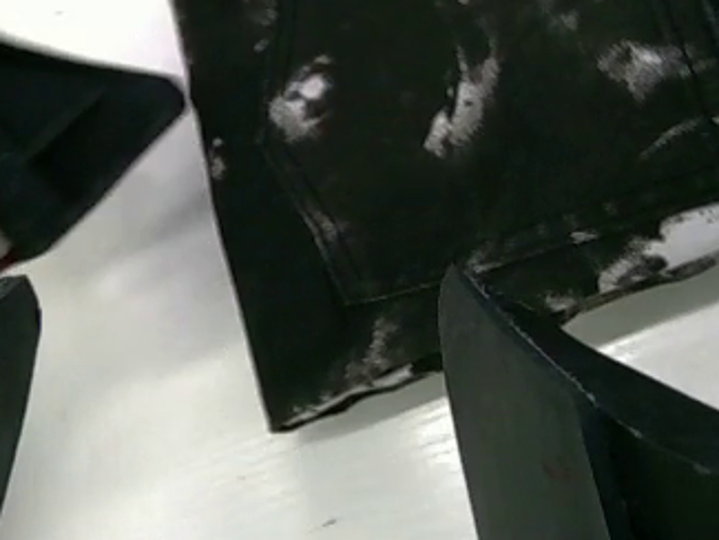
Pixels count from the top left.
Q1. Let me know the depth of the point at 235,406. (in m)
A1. 0.353 meters

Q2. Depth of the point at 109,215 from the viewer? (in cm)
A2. 40.3 centimeters

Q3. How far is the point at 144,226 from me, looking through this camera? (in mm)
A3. 390 millimeters

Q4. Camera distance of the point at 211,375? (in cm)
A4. 36.1 centimeters

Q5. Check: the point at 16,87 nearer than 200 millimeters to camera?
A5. no

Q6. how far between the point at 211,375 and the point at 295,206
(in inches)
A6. 3.7 inches

